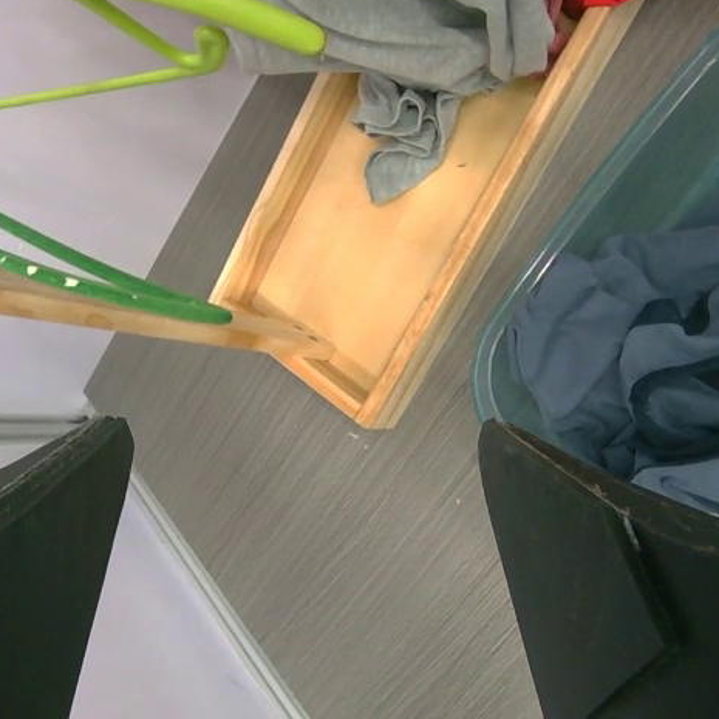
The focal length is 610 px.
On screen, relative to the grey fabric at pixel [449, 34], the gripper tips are lower.
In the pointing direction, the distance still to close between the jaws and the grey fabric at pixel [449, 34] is 38 cm.
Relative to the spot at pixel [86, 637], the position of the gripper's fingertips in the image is higher.
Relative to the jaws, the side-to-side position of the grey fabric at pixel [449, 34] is 10 cm to the right.
